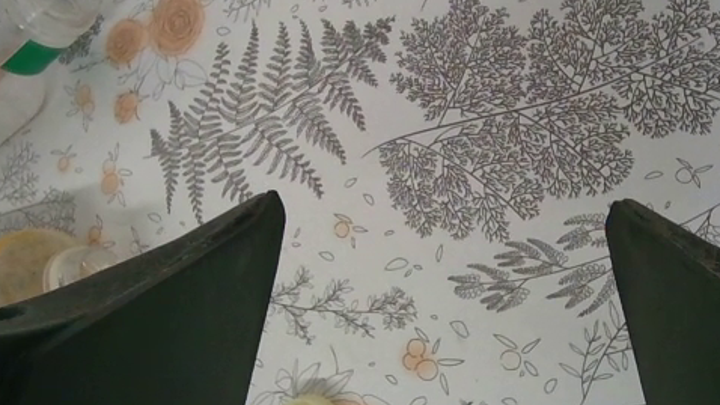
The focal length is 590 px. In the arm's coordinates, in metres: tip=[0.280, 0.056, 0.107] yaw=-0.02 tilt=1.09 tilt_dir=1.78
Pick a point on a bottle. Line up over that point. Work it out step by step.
Bottle: pixel (47, 8)
Going straight down, the gripper lands at: (544, 219)
Gap right in the picture: about -0.250 m
Gap up in the picture: about 0.111 m
Picture right, in the arm's axes = (cos(yaw), sin(yaw)) = (cos(-0.02), sin(-0.02)) = (1.000, -0.020)
Picture up, in the arm's axes = (-sin(yaw), cos(yaw)) = (0.020, 1.000)
Move = gap right * picture right + gap up * picture up = -0.250 * (1.000, -0.020) + 0.111 * (0.020, 1.000) = (-0.248, 0.116) m
New position = tip + move = (0.280, 0.056) + (-0.248, 0.116) = (0.032, 0.172) m
Length of the move = sqrt((-0.248)^2 + 0.116^2) = 0.274 m
Lined up before the move (within 0.02 m)? 0.274 >= 0.02, so no
